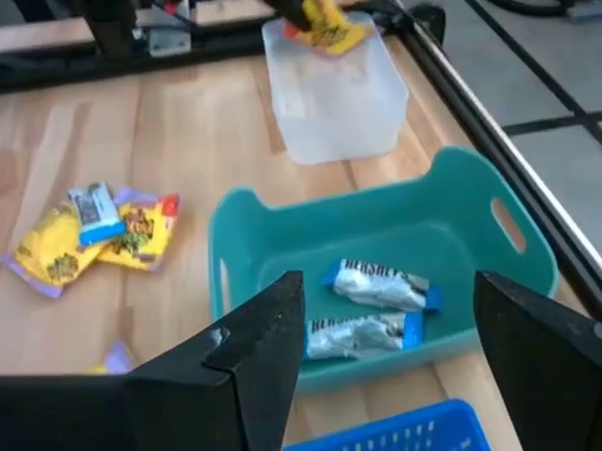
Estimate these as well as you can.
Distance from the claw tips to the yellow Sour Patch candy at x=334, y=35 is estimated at 34.5 centimeters.
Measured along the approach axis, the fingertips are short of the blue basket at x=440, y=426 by 7.8 centimeters.
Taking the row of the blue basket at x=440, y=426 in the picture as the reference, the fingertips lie above it.
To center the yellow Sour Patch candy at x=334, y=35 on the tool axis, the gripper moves 3.8 centimeters left and 8.8 centimeters up.
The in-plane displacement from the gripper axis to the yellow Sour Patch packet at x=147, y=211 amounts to 19.7 centimeters left and 5.7 centimeters down.
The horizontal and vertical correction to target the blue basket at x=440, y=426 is 3.3 centimeters right and 13.0 centimeters down.
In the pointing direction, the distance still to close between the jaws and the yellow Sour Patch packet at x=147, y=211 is 23.7 centimeters.
